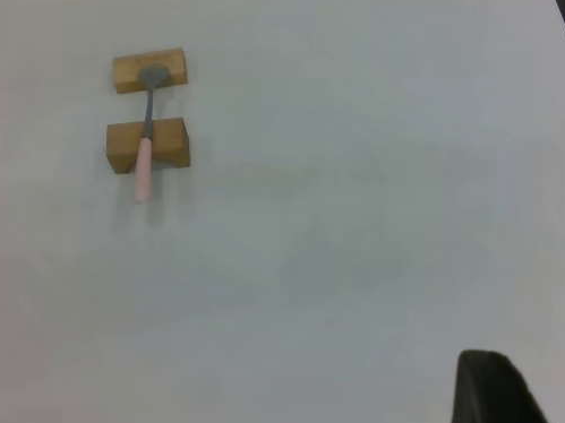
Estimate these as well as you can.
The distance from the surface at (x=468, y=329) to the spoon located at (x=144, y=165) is 25 cm.
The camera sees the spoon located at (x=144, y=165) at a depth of 49 cm.
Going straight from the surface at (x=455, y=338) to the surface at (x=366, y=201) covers 11 cm.
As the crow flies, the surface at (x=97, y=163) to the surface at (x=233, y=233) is 12 cm.
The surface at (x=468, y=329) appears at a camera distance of 44 cm.
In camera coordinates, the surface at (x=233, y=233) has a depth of 49 cm.
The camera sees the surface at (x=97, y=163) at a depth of 52 cm.
